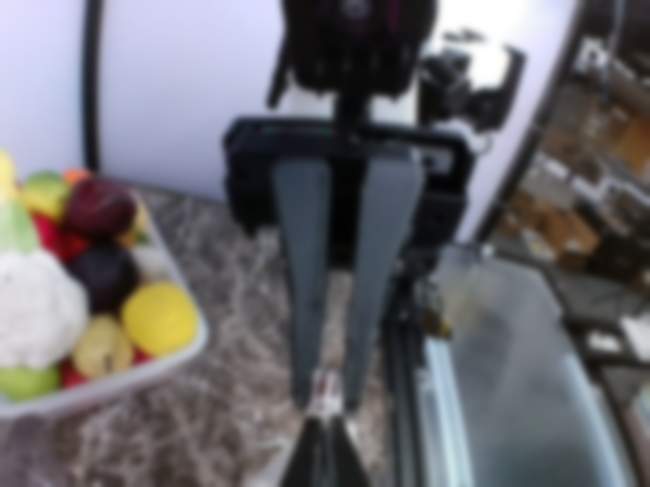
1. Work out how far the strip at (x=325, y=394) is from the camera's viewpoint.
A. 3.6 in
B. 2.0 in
A
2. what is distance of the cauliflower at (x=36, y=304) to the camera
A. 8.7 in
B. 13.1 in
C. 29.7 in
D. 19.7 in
A
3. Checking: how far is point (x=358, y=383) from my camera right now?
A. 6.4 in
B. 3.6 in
B
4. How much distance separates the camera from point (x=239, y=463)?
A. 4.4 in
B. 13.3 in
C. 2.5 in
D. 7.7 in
B
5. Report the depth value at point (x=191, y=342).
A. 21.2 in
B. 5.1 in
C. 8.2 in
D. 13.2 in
D
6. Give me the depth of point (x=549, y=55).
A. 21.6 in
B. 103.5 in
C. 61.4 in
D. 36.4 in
A
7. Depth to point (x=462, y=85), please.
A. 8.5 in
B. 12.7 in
A
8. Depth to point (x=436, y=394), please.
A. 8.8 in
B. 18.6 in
B
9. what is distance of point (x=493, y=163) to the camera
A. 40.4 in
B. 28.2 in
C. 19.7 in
B
